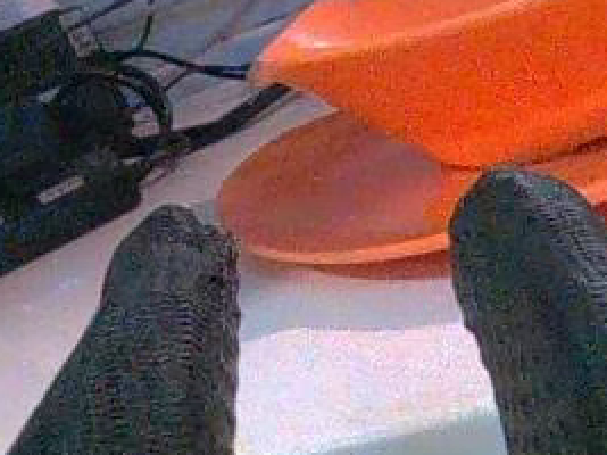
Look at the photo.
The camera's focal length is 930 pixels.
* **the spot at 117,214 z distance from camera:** 0.483 m
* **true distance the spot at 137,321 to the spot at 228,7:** 0.639 m
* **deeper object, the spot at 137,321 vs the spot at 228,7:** The spot at 228,7
